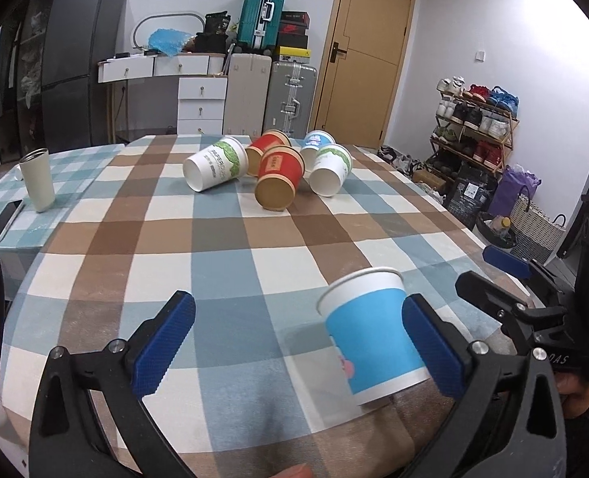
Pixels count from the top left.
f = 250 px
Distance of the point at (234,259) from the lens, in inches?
9.9 inches
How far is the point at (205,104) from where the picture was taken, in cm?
146.3 centimeters
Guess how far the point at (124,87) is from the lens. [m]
1.415 meters
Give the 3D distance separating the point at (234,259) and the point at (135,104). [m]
2.167 meters
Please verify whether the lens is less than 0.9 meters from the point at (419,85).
No
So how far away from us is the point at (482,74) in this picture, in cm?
125.1 centimeters
